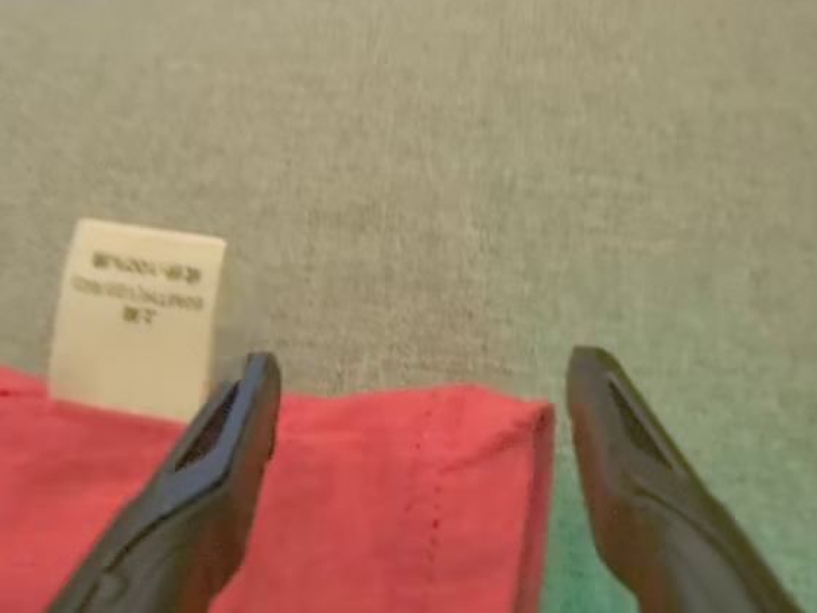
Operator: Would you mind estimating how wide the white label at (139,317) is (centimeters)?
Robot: I'd put it at 3 centimeters.
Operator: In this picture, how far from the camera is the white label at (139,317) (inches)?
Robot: It's about 6 inches away.
